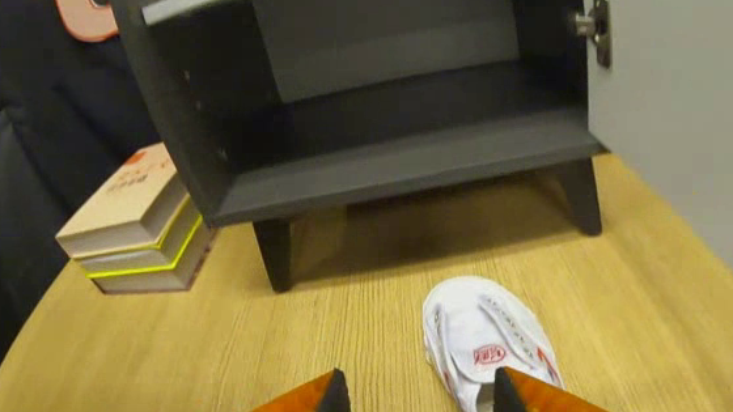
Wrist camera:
Prompt: In this picture, how far from the camera is the point at [388, 131]?
Response: 40.2 centimetres

Prompt: In this picture, how far from the camera is the point at [136, 186]?
Response: 48.1 centimetres

Prompt: In this picture, how far from the camera is the point at [177, 141]?
Response: 30.4 centimetres

Prompt: In this picture, how far from the camera is the point at [533, 279]?
Response: 35.0 centimetres

Prompt: In this picture, how far from the camera is the point at [411, 232]?
Response: 45.4 centimetres

Prompt: In this picture, how far from the camera is the point at [500, 96]?
Response: 42.3 centimetres

Prompt: Straight-line distance, the point at [411, 232] to the point at [533, 279]?
Response: 14.9 centimetres

Prompt: Can you measure the point at [388, 131] to the point at [136, 186]?
Response: 32.2 centimetres

